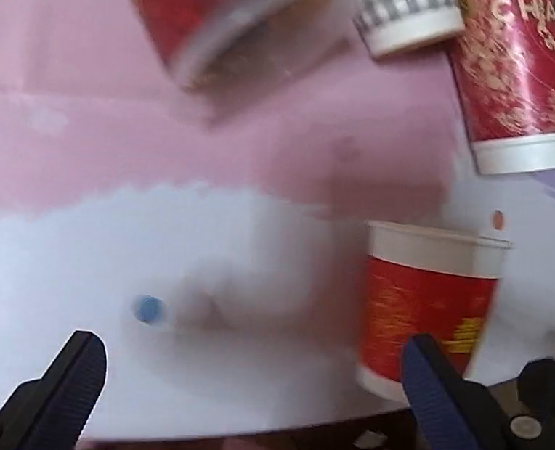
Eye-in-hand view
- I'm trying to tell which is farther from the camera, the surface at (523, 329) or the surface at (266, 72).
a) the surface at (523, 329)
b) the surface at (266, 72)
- a) the surface at (523, 329)
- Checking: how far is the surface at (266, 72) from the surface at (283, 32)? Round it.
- 1in
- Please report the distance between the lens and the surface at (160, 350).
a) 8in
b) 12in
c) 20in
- a) 8in
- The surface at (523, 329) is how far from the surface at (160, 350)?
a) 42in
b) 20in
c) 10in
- c) 10in
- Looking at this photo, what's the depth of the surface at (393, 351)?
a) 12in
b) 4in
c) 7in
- c) 7in
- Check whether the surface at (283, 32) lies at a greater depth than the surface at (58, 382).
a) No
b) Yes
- b) Yes
